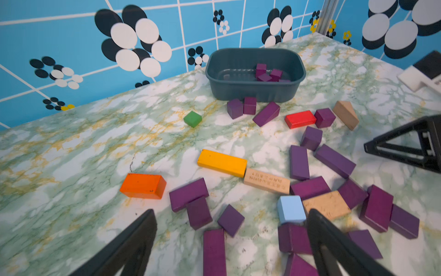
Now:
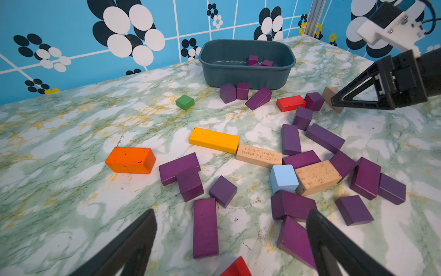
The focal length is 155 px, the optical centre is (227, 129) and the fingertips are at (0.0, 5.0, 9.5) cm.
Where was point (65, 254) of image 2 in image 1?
out of view
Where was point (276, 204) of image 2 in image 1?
[283, 238]
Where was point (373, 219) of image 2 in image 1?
[381, 256]
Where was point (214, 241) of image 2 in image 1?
[223, 273]
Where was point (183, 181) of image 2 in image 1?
[192, 212]
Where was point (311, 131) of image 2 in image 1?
[320, 153]
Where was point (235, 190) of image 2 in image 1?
[243, 221]
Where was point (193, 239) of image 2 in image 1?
[203, 271]
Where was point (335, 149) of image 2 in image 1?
[345, 174]
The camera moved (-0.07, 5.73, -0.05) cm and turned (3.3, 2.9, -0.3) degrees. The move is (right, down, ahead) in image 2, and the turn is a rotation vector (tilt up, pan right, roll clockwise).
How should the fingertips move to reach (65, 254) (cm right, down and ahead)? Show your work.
Same point in image 1: out of view, so can't triangulate
Depth by eye ≈ 18.3 cm
Right of the camera ≈ -19.3 cm
Down from the camera ≈ 13.8 cm
Offset = (right, down, depth) - fingertips = (-19.3, 13.8, 18.3) - (0.0, 5.0, 9.5) = (-19.3, 8.8, 8.8) cm
Between the fingers? no
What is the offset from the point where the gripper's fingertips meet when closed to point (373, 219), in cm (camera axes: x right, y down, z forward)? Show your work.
Same point in image 1: (381, 256)
Lens distortion: small
Corrected for the turn = (381, 256) rotated by (-3.3, -2.9, 0.3) degrees = (372, 266)
Disparity in y = 266 - 219 = 47 px
Pixels from centre = 266 - 129 = 137 px
Depth = (focal length · move down - pixels from centre · move ahead) / disparity = (155 · 5.73 - 137 · (-0.05)) / 47 = (888.15 - (-6.85)) / 47 = 895 / 47 = 19.0 cm
Right of the camera ≈ 17.9 cm
Down from the camera ≈ 10.4 cm
Offset = (right, down, depth) - fingertips = (17.9, 10.4, 19.0) - (0.0, 5.0, 9.5) = (17.9, 5.4, 9.5) cm
Between the fingers? no
